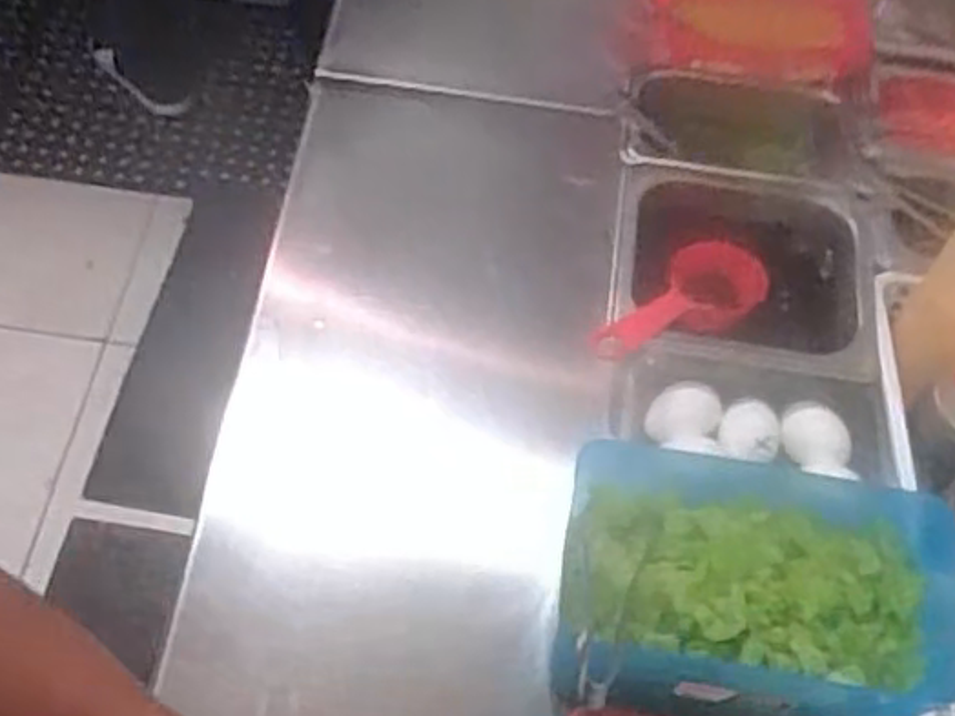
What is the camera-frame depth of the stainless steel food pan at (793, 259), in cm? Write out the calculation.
Opposite edges: (612, 250), (868, 288)
Actual span parallel to the image plane ≈ 18.3 cm
Span in the image = √((868 - 612)² + (288 - 250)²) = 259 px
Focal length ≈ 1090 px
Depth = focal length · actual span / span in the image = 1090 · 18.3 / 259 = 77.0 cm
